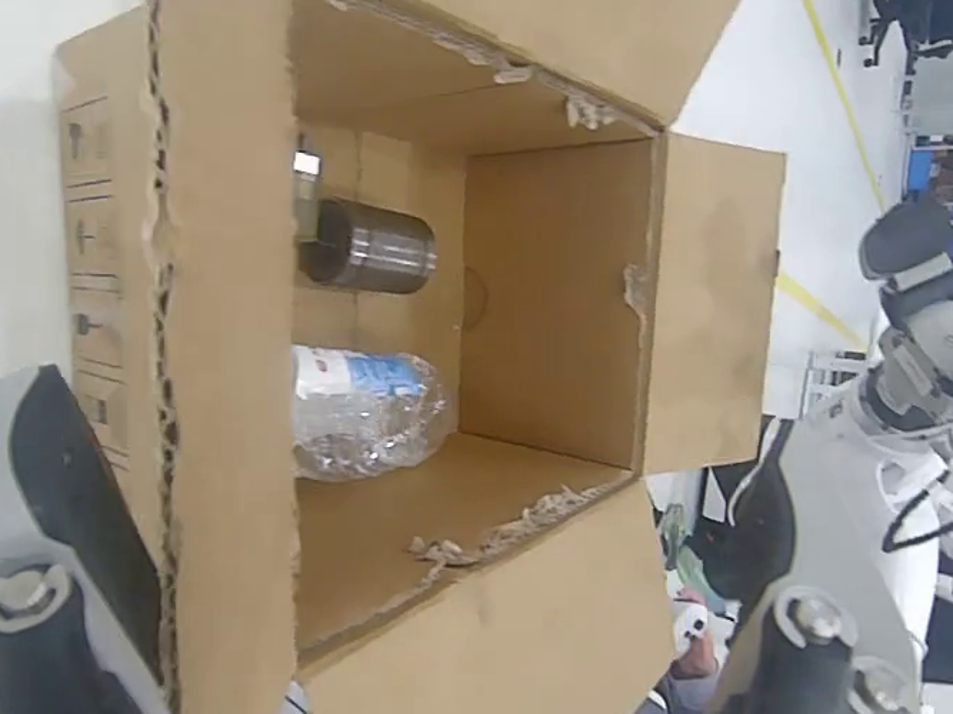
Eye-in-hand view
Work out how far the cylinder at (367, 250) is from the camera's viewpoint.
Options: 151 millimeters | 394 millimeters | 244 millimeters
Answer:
394 millimeters
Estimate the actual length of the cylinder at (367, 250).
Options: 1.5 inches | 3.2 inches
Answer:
3.2 inches
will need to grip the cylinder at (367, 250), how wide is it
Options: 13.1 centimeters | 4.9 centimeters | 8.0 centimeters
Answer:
4.9 centimeters
